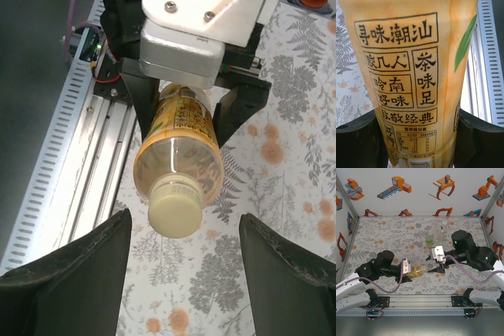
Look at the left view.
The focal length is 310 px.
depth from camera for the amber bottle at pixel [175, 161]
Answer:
0.187 m
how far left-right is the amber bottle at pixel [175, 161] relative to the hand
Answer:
left by 0.006 m
